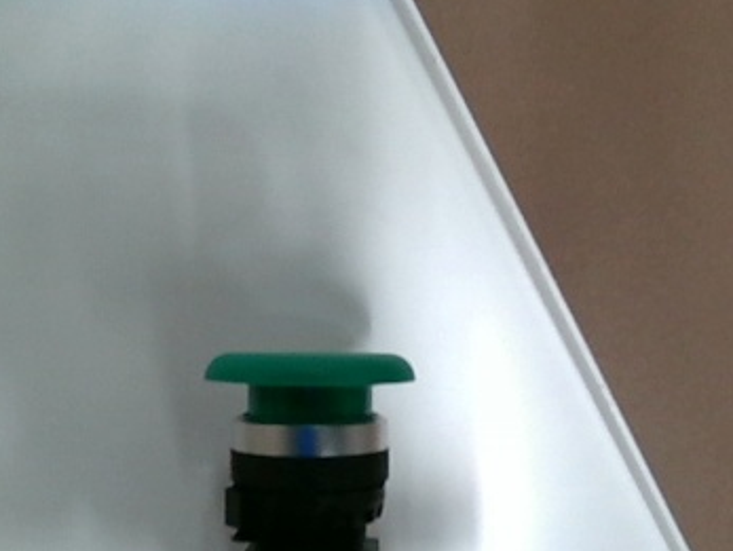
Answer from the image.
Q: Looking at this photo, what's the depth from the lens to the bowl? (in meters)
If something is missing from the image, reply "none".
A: none
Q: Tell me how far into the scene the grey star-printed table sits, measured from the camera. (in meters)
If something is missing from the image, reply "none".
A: none
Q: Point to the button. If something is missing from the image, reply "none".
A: (x=305, y=486)
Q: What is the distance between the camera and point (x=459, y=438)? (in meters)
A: Somewhere near 0.228 m.
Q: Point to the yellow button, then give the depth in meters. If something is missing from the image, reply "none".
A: none
